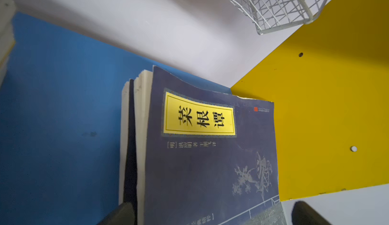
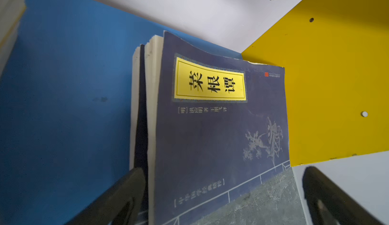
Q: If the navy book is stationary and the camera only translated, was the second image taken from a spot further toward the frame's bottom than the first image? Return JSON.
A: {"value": "yes"}
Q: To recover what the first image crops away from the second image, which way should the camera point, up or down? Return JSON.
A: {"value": "down"}
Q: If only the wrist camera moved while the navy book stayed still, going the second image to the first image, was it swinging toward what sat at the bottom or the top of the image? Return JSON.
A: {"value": "the top"}
